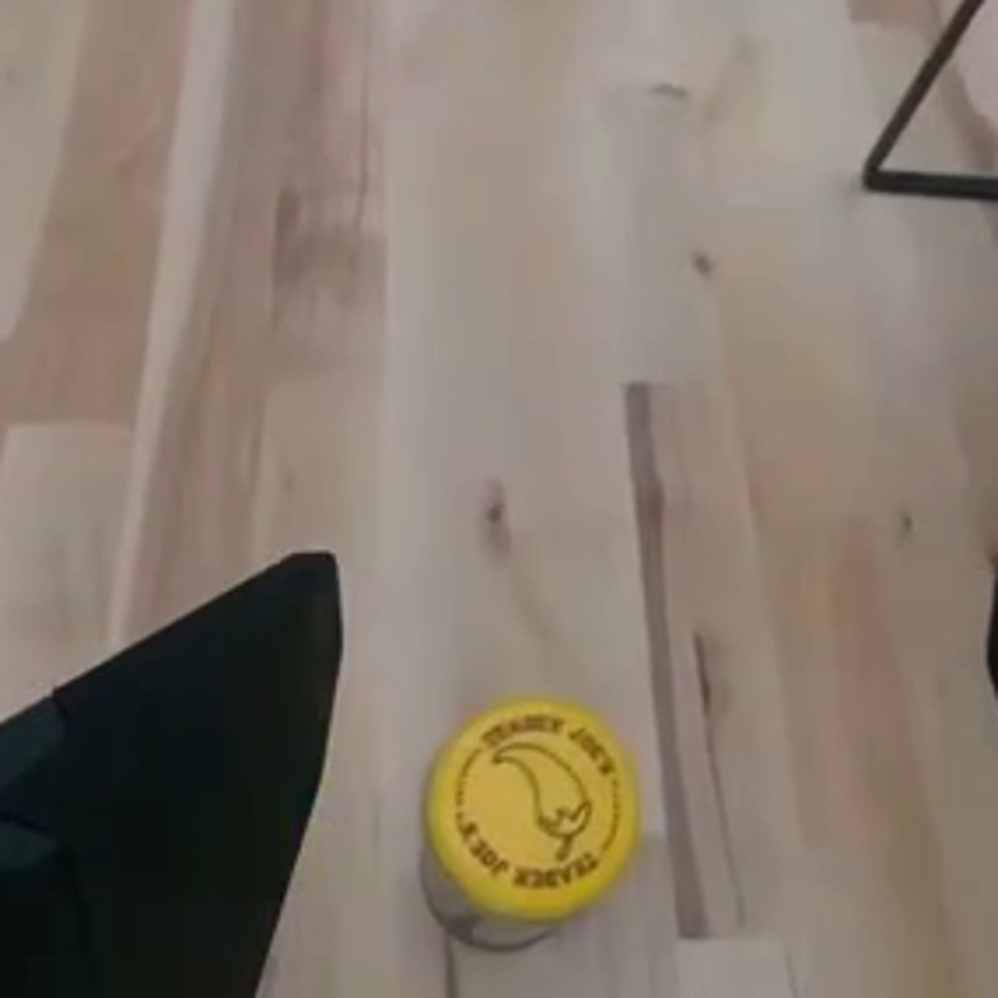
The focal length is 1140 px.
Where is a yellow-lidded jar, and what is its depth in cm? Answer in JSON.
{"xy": [534, 789], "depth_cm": 25.3}
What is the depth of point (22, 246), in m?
0.434
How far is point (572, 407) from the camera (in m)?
0.429
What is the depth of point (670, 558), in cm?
40.5
